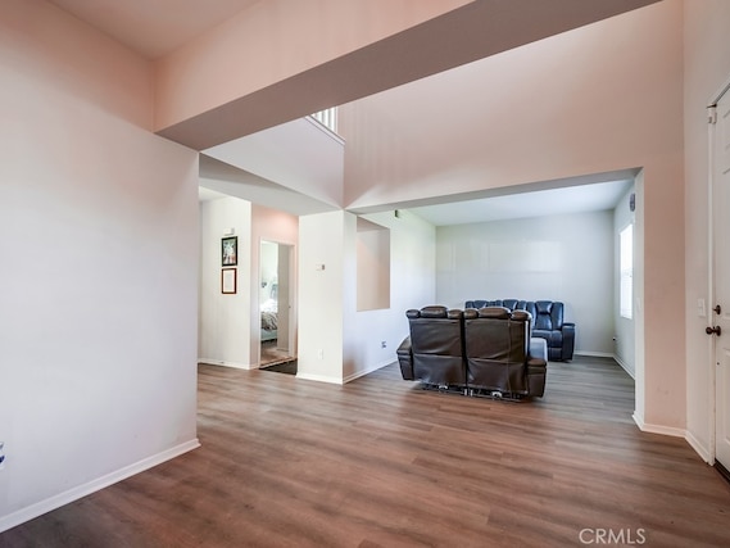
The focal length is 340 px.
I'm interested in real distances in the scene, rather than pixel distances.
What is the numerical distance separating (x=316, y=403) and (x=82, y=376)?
7.24ft

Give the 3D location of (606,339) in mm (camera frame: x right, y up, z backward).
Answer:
(4609, -1252, -6465)

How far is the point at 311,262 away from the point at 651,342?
12.9ft

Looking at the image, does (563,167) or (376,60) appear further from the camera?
(563,167)

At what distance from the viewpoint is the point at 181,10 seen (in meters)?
2.00

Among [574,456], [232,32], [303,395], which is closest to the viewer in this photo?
[232,32]

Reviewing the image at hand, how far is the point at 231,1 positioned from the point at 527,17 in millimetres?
1612

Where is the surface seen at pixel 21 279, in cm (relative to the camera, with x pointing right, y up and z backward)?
(-186, -3, -185)

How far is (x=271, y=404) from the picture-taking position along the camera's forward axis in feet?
12.2

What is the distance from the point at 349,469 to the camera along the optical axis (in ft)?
7.74

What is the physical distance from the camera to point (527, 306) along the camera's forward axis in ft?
22.4

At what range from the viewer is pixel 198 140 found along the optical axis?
8.50ft

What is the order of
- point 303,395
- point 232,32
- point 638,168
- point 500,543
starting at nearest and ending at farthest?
point 500,543
point 232,32
point 638,168
point 303,395

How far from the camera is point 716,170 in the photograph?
2361mm

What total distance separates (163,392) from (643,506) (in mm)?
3153

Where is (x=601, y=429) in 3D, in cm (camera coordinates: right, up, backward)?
(211, -139, -302)

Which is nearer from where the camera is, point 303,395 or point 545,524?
point 545,524

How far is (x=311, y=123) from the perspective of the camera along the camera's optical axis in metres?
4.18

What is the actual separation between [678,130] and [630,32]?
105cm

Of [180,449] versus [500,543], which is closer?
[500,543]

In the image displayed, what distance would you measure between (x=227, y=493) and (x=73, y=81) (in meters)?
2.69

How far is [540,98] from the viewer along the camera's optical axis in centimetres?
348

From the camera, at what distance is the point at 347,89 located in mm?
1913
